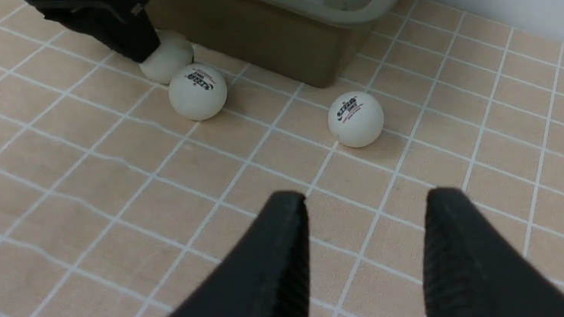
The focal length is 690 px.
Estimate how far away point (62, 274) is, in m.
0.384
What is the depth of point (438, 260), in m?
0.101
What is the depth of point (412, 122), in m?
0.532
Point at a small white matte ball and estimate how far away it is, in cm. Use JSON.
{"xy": [198, 85], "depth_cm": 47.3}
